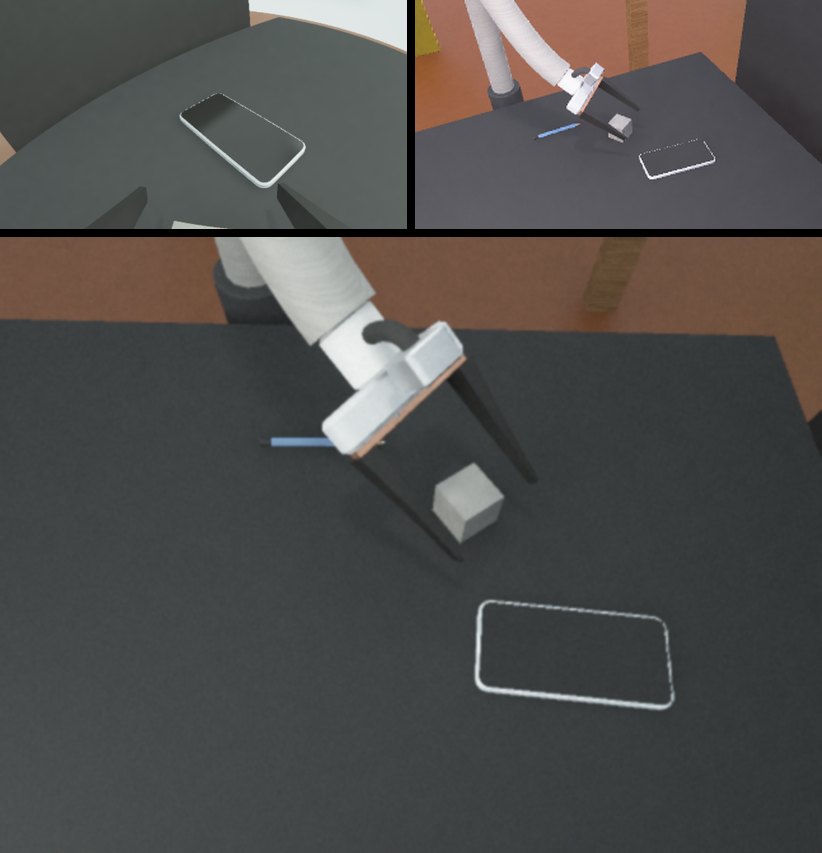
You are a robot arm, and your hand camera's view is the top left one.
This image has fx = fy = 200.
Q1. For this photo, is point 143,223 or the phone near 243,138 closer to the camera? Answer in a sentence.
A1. Looking at point 143,223 and the phone near 243,138, the camera sits closer to point 143,223.

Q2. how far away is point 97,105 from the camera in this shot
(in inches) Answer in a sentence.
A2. The z-distance from the camera to point 97,105 is 13.9 in.

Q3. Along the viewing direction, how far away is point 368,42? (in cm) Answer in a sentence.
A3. The camera sees point 368,42 at a depth of 45.3 cm.

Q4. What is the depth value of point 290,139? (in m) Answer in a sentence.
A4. From the lens, point 290,139 is about 0.216 m away.

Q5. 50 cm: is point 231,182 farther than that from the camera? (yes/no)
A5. no

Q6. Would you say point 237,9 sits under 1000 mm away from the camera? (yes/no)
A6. yes

